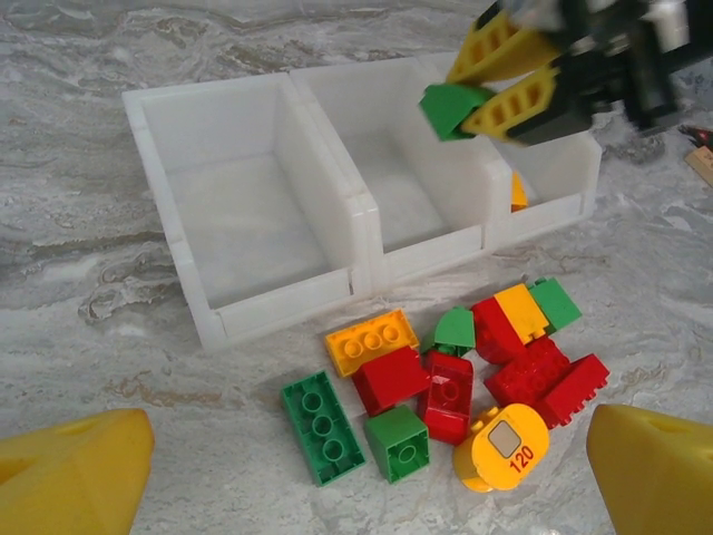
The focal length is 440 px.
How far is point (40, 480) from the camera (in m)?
0.06
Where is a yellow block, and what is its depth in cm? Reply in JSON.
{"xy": [501, 451], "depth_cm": 28.0}
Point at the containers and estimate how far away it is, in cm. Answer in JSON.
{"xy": [256, 301], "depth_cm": 27.8}
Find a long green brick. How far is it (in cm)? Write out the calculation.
Position in the image: (322, 427)
Opposite edges: (298, 381), (341, 474)
Apparent size = sqrt((341 - 298)**2 + (474 - 381)**2) = 102 px
Actual size ~ 6.3 cm
Distance = focal length * actual size / apparent size = 440 * 6.3 / 102 = 27.2 cm
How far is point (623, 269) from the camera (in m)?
0.43
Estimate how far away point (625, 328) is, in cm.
39.3
